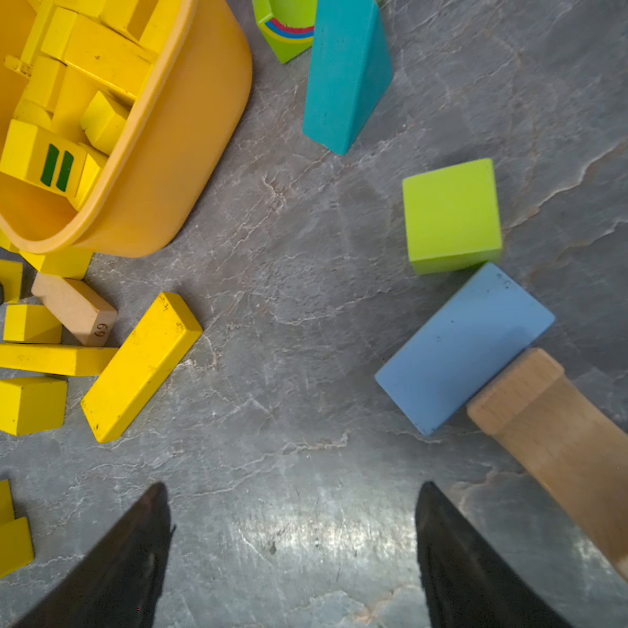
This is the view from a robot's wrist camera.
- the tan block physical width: 3 centimetres
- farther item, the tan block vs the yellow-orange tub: the tan block
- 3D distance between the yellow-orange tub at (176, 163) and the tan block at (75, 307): 12 centimetres
